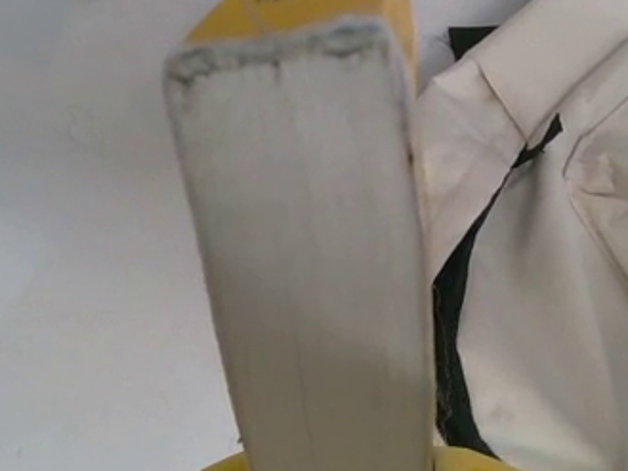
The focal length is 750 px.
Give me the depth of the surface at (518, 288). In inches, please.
It's about 14.5 in away.
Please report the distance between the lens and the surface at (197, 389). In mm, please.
Maybe 308 mm.
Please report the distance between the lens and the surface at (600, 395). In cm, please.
Estimated at 36.9 cm.
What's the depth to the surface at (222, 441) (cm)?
About 30.8 cm from the camera.
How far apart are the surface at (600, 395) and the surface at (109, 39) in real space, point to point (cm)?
I'd say 28.6 cm.
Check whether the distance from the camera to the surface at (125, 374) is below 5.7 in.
No.
